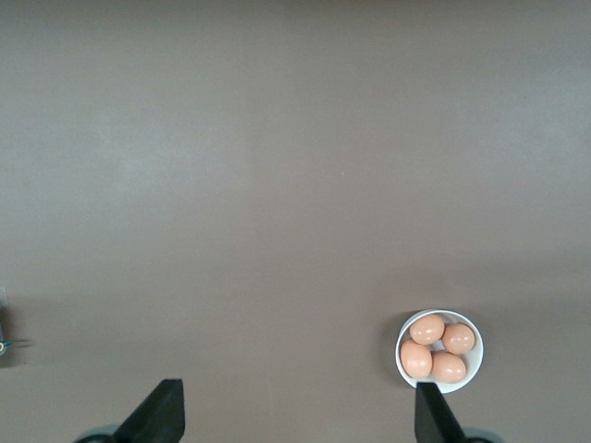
(1) Is the egg at pixel (415, 356)'s width bigger than 2 cm? Yes or no?
Solution: Yes.
(2) Guess how far the bowl is from the lens. Answer in cm.
Solution: 52.9
(3) What is the direct line distance between the bowl at pixel (473, 359) and the egg at pixel (415, 356)? Answer in cm.
Solution: 7.8
